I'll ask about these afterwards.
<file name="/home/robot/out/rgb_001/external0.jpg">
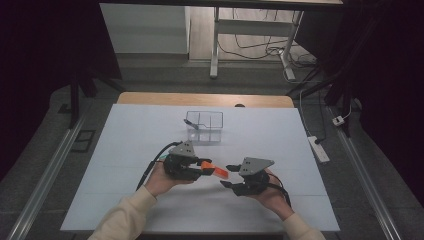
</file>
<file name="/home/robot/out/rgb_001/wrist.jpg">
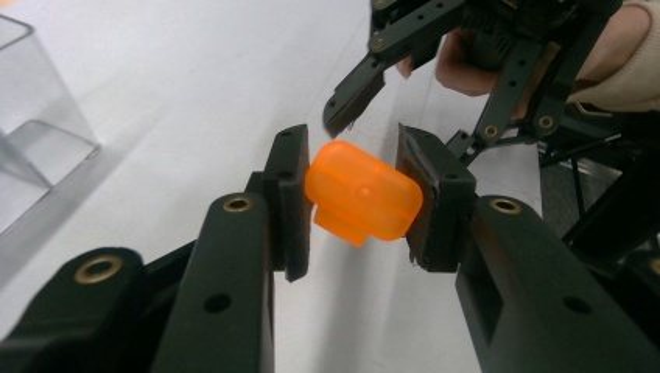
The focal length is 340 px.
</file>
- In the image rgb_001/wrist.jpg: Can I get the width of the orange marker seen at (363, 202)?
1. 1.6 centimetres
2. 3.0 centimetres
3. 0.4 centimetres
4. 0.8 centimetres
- 2
